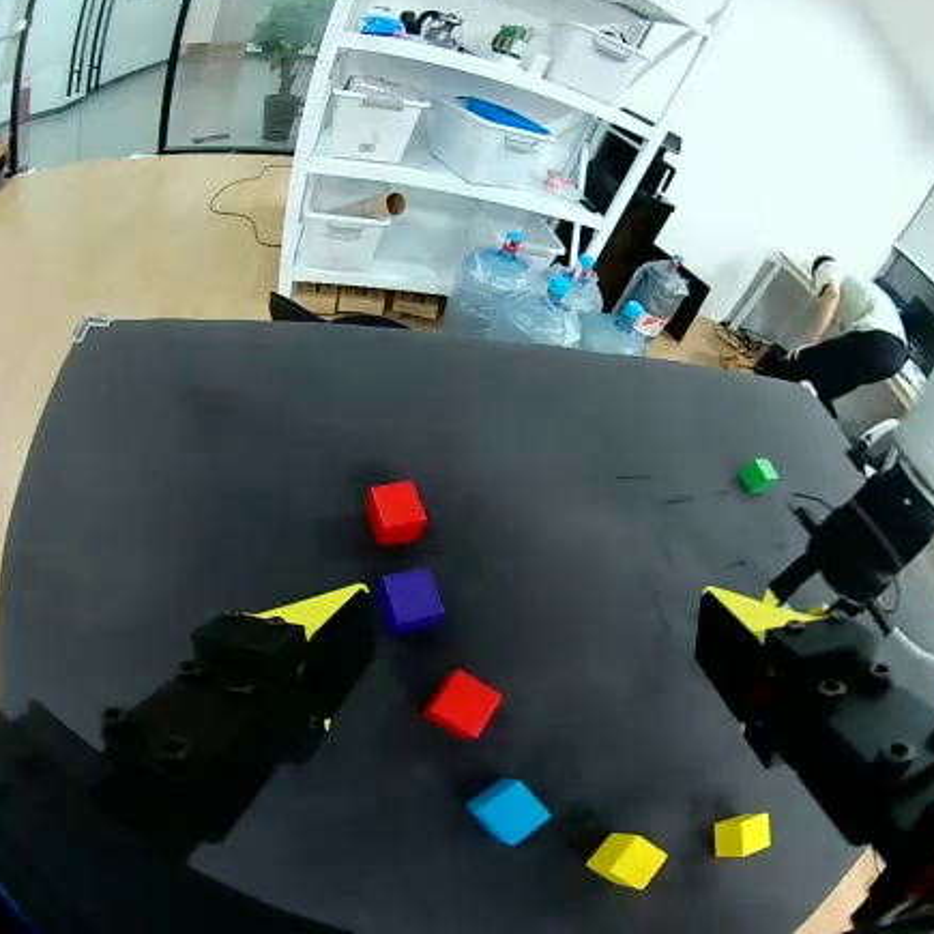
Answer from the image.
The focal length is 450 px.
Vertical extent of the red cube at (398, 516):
1.2 inches
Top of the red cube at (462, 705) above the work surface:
1.1 inches
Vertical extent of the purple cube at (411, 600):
1.1 inches
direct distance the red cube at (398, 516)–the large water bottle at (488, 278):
47.5 inches
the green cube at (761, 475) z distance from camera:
18.9 inches
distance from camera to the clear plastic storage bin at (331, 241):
51.7 inches
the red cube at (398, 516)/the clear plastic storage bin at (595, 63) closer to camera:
The red cube
